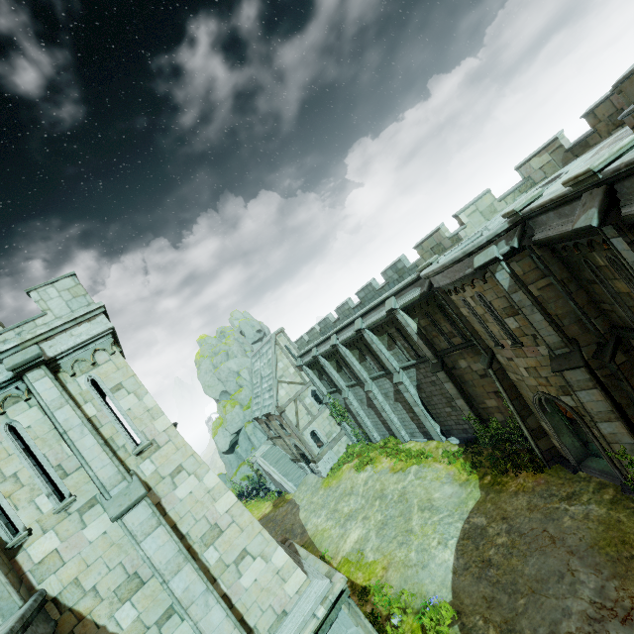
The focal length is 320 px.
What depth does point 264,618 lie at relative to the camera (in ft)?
27.3

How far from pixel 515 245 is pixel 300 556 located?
12.7m

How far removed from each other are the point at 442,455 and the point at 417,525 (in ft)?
16.6

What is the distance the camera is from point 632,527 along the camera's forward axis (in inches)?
406

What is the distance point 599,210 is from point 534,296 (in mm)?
4916

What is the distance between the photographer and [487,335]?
1336cm

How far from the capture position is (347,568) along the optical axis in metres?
16.6

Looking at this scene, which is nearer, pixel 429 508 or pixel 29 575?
pixel 29 575

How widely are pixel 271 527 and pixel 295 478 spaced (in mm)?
5363

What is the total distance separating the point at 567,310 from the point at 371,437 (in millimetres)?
20510

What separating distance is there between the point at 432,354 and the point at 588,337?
28.4 ft

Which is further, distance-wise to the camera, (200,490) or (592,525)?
(592,525)

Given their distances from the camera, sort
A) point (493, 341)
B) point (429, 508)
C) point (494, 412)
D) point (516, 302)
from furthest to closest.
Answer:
1. point (494, 412)
2. point (429, 508)
3. point (493, 341)
4. point (516, 302)

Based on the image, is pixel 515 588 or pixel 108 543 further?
pixel 515 588

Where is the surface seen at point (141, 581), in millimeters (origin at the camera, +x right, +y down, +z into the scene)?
(-4294, 6472, 7742)

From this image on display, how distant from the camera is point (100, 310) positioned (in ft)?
30.5

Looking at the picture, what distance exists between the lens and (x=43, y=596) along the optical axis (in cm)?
687

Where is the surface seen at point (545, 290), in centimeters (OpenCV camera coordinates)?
(750, -86, 1041)

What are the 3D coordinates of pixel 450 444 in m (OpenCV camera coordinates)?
(8.68, 8.29, 20.66)

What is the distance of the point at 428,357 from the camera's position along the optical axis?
18.9m

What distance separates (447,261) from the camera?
11984 mm

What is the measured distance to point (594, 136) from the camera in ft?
45.6

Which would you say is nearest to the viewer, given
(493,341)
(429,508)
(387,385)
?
(493,341)
